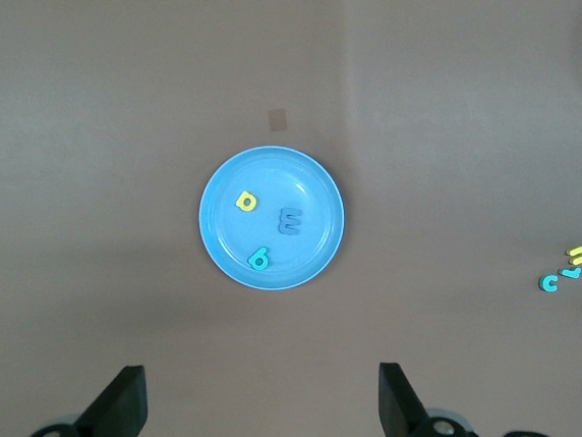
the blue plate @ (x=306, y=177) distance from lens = 21.6 in
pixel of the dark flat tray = Not in frame
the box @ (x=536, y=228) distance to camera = Not visible
